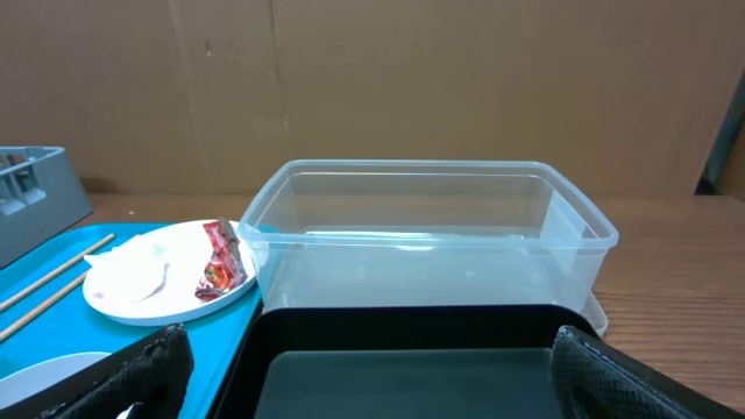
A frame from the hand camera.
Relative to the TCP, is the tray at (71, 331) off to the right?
no

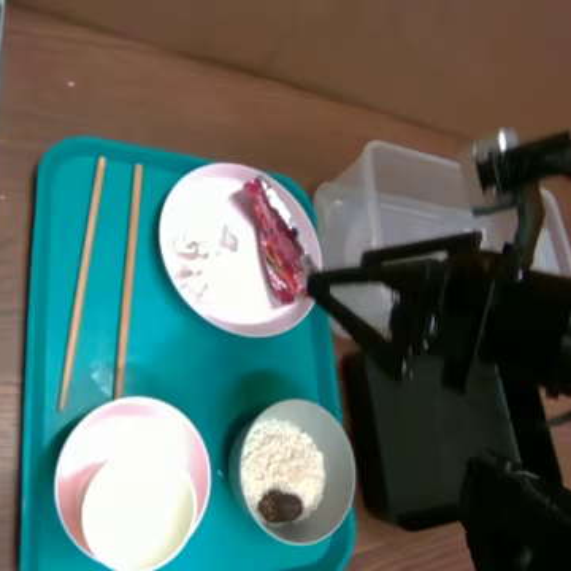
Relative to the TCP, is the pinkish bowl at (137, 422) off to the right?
no

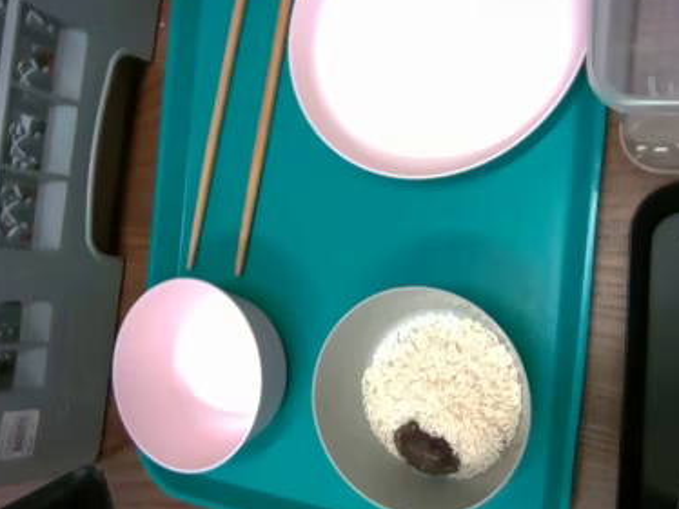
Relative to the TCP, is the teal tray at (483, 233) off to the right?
yes

